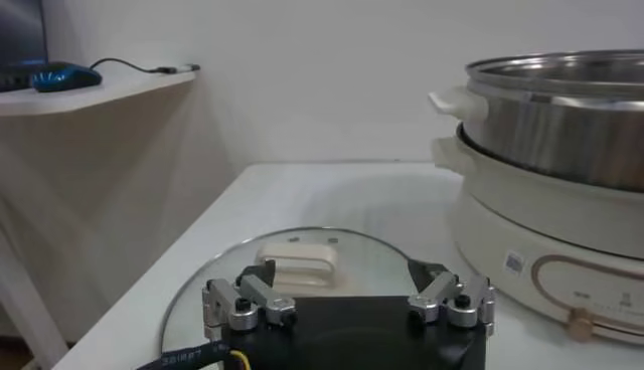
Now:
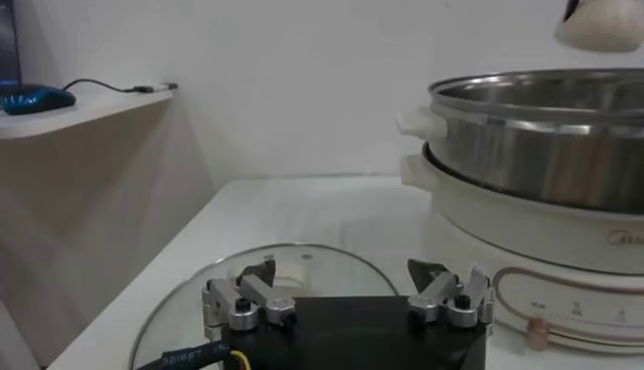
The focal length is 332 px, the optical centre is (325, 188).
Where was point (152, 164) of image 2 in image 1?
[173, 146]
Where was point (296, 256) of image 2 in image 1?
[322, 239]
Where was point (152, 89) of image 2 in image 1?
[175, 71]
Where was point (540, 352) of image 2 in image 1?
[580, 343]
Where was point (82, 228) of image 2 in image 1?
[105, 209]
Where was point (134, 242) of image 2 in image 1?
[155, 224]
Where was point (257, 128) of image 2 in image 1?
[278, 111]
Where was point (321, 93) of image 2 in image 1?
[345, 75]
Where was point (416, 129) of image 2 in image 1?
[454, 108]
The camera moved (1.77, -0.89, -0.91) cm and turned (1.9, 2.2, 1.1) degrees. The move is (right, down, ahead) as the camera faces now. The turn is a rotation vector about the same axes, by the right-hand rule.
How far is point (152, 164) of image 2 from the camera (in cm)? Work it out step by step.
Match in image 1: (173, 146)
Lens distortion: small
Corrected for the turn = (173, 146) rotated by (-1.9, -2.2, -1.1) degrees = (157, 160)
Disparity in x = 157 - 152 = 5 px, too small to triangulate
Estimated depth ≈ 77.2 cm
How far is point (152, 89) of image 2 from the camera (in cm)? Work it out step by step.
Match in image 1: (175, 71)
Lens distortion: small
Corrected for the turn = (175, 71) rotated by (-1.9, -2.2, -1.1) degrees = (159, 84)
Disparity in x = 159 - 152 = 7 px, too small to triangulate
Estimated depth ≈ 65.2 cm
